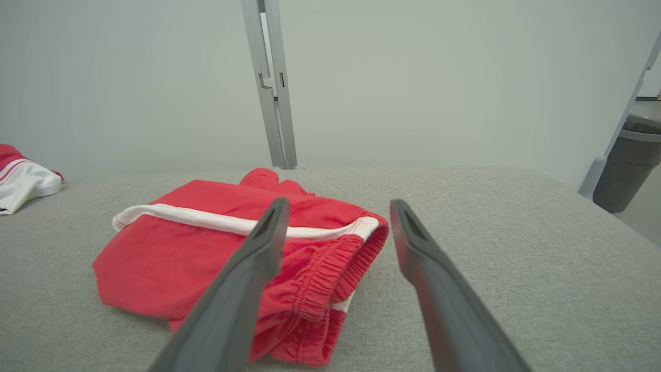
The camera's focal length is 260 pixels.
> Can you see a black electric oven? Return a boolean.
False
